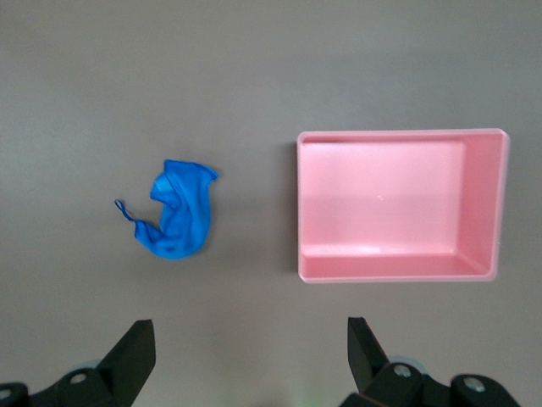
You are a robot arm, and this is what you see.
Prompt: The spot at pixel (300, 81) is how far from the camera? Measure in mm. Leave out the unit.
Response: 579

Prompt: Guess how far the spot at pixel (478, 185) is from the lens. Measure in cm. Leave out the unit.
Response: 55.5

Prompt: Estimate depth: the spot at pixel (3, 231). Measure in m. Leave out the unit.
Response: 0.639

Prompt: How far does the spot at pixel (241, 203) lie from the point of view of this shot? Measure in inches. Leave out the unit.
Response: 24.5

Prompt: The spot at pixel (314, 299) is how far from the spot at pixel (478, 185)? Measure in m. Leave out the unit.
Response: 0.361

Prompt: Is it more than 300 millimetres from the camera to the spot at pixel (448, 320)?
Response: yes

